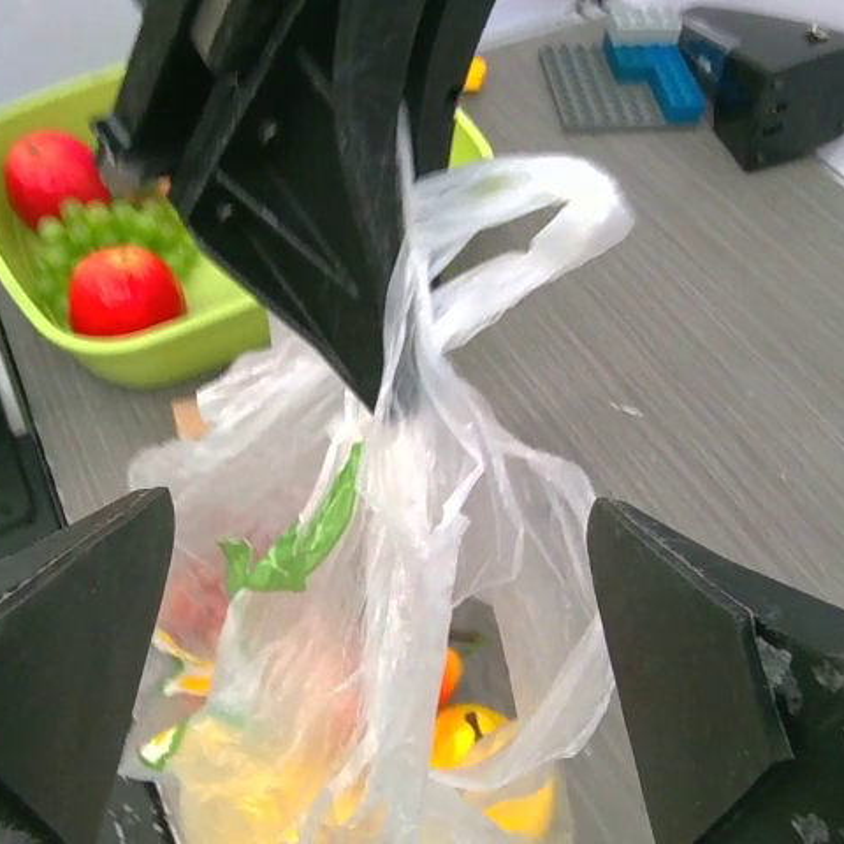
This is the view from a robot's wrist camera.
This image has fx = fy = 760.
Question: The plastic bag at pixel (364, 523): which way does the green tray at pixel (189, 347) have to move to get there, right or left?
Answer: right

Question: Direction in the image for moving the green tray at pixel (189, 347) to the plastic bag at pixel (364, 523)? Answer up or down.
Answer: down

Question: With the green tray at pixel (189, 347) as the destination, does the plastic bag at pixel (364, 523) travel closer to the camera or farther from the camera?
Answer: farther

